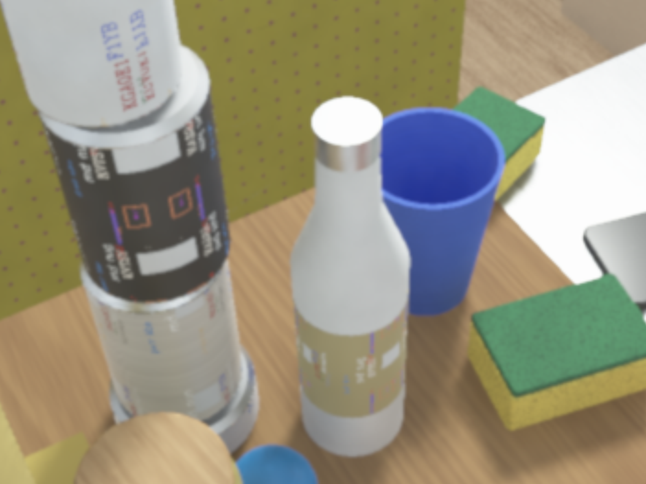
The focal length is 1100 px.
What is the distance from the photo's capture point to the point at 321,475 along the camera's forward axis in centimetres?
63.0

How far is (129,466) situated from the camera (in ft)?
1.62

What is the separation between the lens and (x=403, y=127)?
26.49 inches

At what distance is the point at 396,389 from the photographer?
609mm

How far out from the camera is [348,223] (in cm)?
51.2
